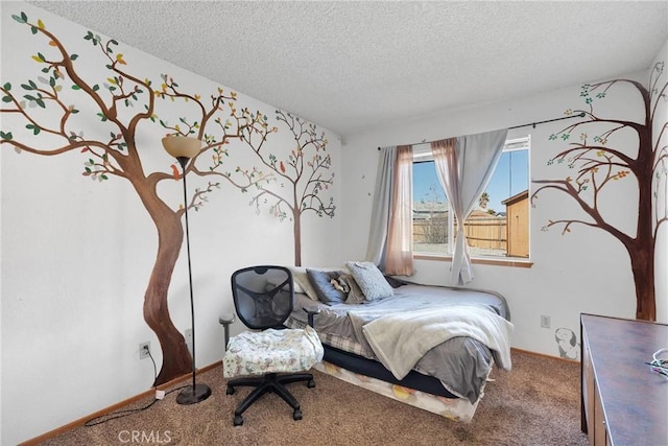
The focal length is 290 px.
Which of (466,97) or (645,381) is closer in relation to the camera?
(645,381)

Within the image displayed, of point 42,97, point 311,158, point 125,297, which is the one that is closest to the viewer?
point 42,97

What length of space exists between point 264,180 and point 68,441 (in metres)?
2.40

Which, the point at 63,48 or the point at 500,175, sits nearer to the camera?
the point at 63,48

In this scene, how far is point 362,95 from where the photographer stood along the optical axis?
117 inches

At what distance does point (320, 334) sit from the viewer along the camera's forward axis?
8.16 ft

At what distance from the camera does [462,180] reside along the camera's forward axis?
3238 millimetres

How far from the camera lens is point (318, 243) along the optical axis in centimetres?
390

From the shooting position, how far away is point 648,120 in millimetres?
2424

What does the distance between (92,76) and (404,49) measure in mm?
2197

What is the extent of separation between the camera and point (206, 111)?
8.65ft

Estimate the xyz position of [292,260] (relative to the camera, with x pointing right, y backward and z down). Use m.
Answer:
(-0.49, -3.51, 0.45)

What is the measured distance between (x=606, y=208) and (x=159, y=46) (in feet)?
12.9

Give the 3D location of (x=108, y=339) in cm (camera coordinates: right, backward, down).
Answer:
(-158, -206, 82)

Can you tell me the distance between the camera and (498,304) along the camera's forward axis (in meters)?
2.71

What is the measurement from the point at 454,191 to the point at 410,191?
56cm

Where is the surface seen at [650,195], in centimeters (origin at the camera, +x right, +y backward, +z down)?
(261, -242, -22)

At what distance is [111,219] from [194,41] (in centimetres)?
140

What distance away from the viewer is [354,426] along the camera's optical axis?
1861 mm

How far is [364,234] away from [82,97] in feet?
10.2

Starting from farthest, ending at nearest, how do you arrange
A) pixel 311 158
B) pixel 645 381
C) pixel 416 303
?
pixel 311 158
pixel 416 303
pixel 645 381

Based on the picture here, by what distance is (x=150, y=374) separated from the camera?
2.26 meters
